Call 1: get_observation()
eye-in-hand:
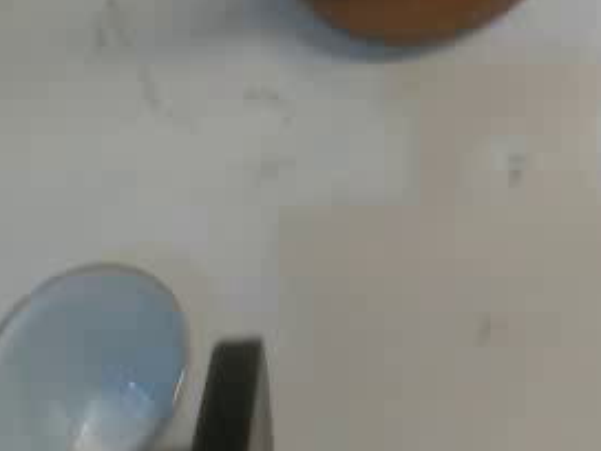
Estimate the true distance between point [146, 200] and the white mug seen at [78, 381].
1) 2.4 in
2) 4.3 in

2) 4.3 in

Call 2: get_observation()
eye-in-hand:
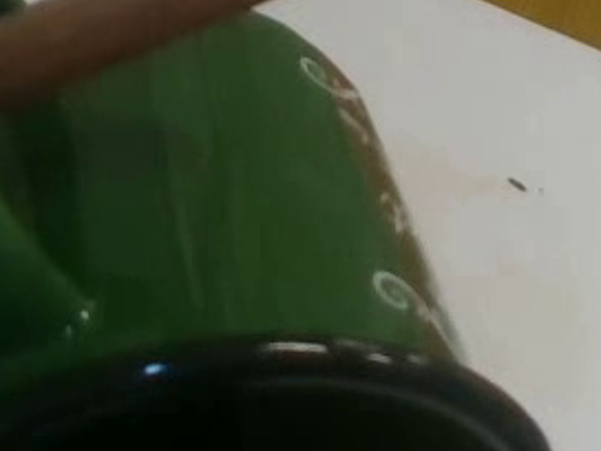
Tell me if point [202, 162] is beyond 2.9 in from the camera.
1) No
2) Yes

2) Yes

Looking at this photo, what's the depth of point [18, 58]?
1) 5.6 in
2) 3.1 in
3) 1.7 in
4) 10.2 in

1) 5.6 in

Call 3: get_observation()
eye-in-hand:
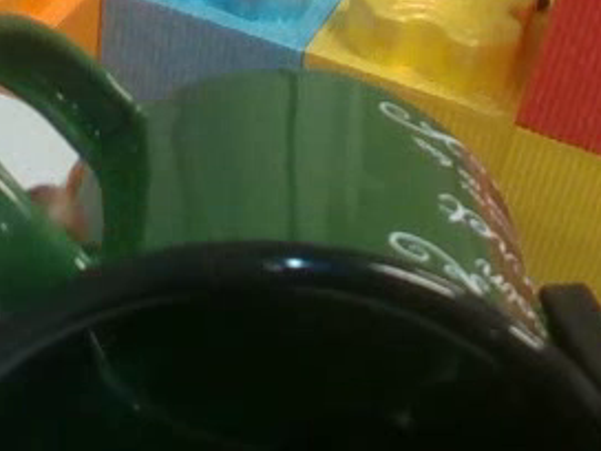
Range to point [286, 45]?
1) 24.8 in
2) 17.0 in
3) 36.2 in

3) 36.2 in

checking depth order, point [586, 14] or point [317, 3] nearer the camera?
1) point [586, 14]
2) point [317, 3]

1) point [586, 14]

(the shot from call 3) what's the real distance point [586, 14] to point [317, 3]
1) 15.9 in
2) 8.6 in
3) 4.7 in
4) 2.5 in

2) 8.6 in

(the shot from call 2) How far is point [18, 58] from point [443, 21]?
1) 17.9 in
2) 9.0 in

1) 17.9 in

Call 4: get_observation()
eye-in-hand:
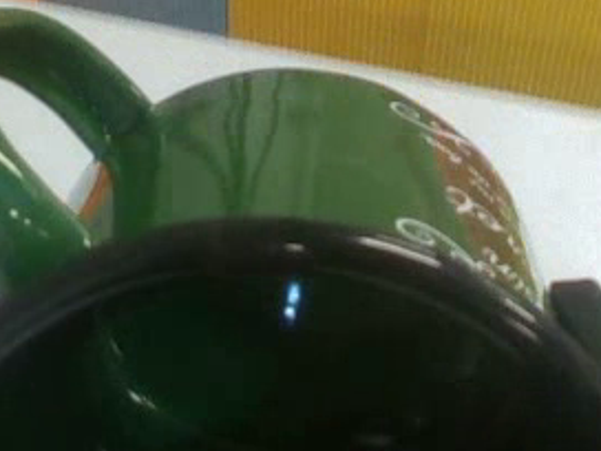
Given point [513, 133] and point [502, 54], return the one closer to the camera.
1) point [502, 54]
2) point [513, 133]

2) point [513, 133]

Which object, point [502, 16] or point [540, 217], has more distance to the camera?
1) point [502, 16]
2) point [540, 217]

1) point [502, 16]

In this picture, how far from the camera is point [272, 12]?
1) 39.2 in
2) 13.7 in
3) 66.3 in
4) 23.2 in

1) 39.2 in

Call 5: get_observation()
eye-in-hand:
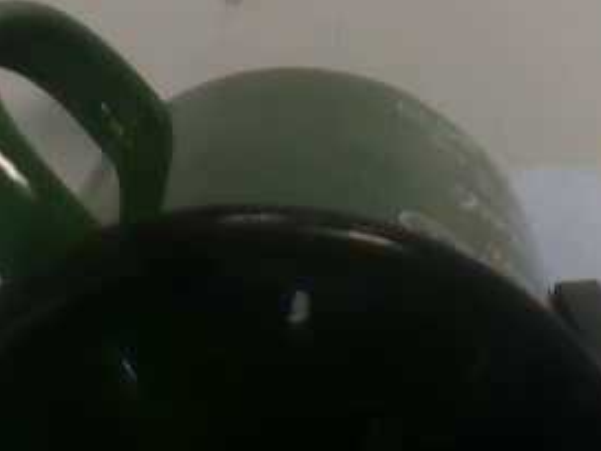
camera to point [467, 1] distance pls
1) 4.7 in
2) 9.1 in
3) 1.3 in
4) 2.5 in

2) 9.1 in

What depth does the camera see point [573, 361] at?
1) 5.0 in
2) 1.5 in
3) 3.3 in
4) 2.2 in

1) 5.0 in

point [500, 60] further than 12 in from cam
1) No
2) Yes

1) No

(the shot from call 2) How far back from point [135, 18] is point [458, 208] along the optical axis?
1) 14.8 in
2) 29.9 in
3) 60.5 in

1) 14.8 in

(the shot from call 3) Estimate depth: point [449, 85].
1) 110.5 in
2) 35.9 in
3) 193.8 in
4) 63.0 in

2) 35.9 in

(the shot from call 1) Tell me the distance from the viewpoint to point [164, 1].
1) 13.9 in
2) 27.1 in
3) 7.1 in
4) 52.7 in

2) 27.1 in

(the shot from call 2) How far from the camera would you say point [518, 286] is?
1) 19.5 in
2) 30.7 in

1) 19.5 in

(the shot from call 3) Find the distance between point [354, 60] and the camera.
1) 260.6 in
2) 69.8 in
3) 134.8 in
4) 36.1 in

4) 36.1 in

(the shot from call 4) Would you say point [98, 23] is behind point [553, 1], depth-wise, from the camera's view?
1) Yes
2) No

2) No

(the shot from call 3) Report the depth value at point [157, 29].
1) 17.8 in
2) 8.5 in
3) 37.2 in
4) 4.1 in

3) 37.2 in

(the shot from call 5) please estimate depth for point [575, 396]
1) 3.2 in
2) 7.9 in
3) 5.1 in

3) 5.1 in

